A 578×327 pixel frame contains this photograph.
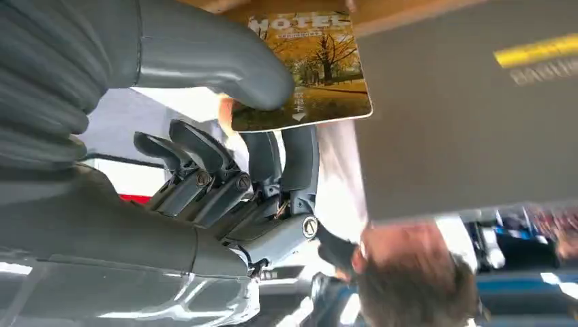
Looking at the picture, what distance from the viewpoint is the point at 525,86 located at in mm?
255

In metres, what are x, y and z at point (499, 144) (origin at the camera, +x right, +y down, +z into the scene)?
(0.178, -0.018, 0.247)

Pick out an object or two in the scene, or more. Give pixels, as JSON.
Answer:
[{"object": "grey laptop lid", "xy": [471, 116]}, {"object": "card", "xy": [307, 71]}]

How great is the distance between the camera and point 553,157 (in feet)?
0.753

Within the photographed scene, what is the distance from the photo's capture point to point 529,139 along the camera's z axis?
24.0 cm

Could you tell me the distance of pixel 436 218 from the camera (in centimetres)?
24.5

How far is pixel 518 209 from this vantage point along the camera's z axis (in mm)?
225

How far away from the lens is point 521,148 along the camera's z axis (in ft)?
0.787

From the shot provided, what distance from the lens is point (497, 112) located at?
257 millimetres

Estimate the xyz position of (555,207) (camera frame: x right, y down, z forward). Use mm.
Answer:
(197, 31, 216)

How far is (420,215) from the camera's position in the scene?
0.822 ft
